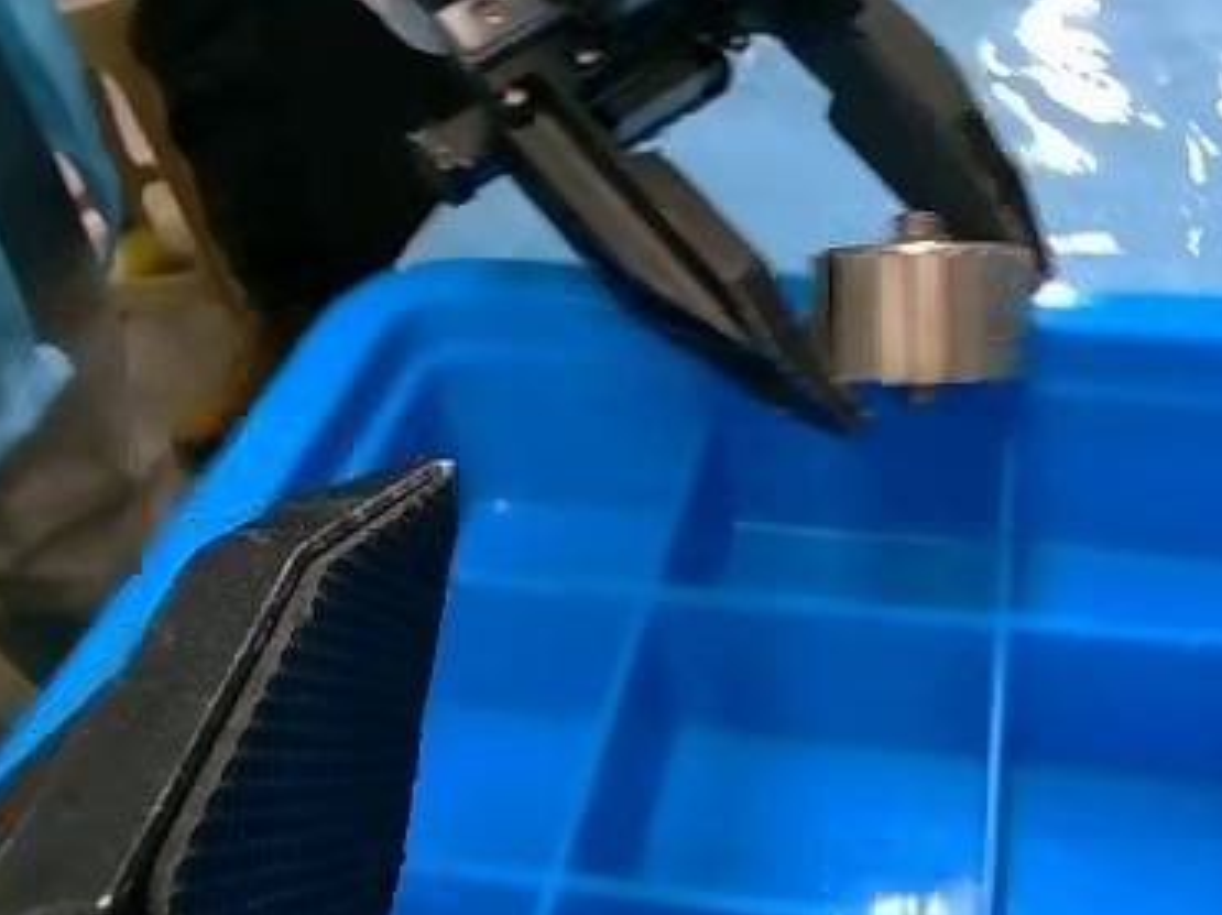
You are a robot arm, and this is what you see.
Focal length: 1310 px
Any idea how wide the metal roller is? Approximately 3.4 cm.
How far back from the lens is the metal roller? Approximately 20.0 cm.
